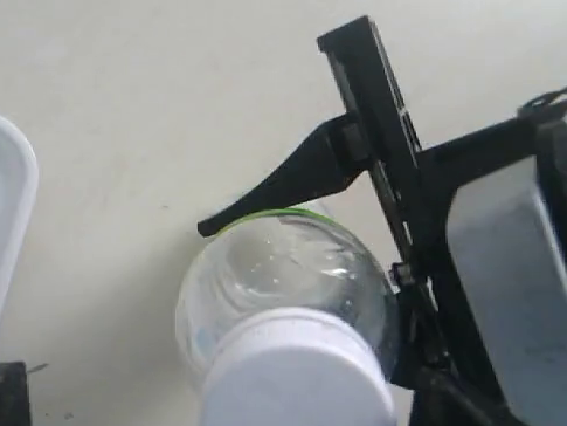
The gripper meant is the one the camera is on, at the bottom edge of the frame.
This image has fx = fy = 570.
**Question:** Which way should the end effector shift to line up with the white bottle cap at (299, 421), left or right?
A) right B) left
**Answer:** A

